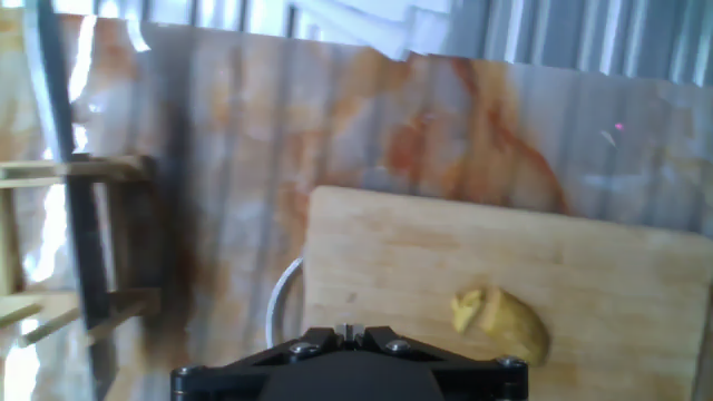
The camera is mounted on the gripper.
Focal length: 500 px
How far does the point at (x=177, y=209) lie from the point of view of this shot (cm)? Round it. Just the number. 43
How far away does the point at (x=3, y=256) sit from the point where this was shot (cm)? Round it. Just the number. 42
In this picture, how far from the camera is the point at (x=375, y=294) (cm)? Round it. Just the number. 41
Tell me the distance between the camera and the point at (x=100, y=142). I need it in cm. Round it. Just the number. 42
Roughly how far is the point at (x=100, y=142) from the point at (x=3, y=256) in the actual scene (cm)? Round it. Just the number. 13
need distance the point at (x=499, y=185) to the point at (x=375, y=294)
I need it in cm. Round it. Just the number. 14
Please tell me the depth of the point at (x=121, y=162) as seen from the camera. I need it in cm. Round it. Just the number. 41
